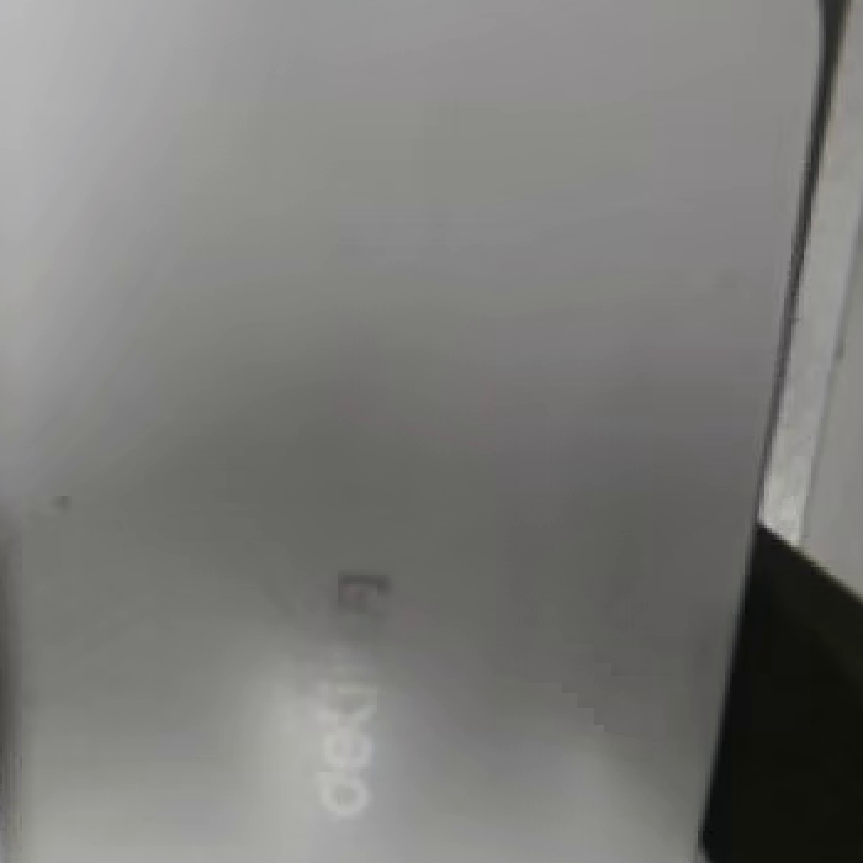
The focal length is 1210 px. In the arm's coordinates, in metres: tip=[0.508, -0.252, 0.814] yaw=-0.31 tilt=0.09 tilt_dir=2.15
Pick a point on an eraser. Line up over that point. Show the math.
Eraser: pixel (376, 405)
Where the gripper would land: (331, 586)
Error right in the image ≈ 0.004 m
Error up in the image ≈ 0.027 m
Image right, in the arm's axes = (cos(yaw), sin(yaw)) = (cos(-0.31), sin(-0.31)) = (0.952, -0.305)
Image up, in the arm's axes = (-sin(yaw), cos(yaw)) = (0.305, 0.952)
Move = error right × image right + error up × image up = 0.004 × (0.952, -0.305) + 0.027 × (0.305, 0.952) = (0.012, 0.024) m
Target = tip + move = (0.508, -0.252) + (0.012, 0.024) = (0.520, -0.228) m
Length of the move = √(0.012² + 0.024²) = 0.027 m
Lined up already (within 0.02 m)? 0.027 ≥ 0.02, so no
